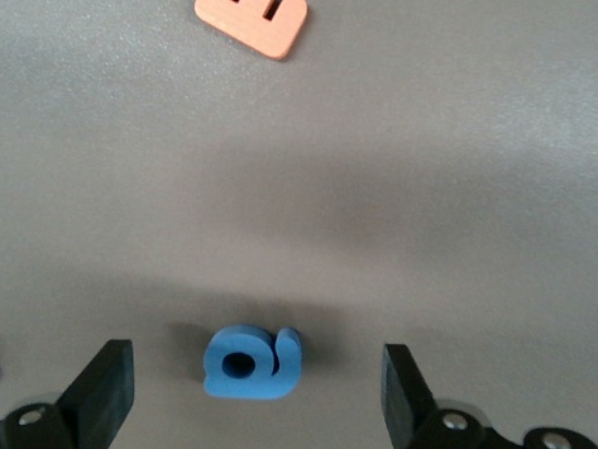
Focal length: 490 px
Q1. Along the gripper's axis, how far is the blue rounded letter near (250,359) ahead of the jaws, in m?
A1. 0.008

Q2. To center the blue rounded letter near (250,359) on the gripper's axis, what sideways and vertical motion is required, in m? Count right and up as positive.
A2. [-0.003, 0.001]

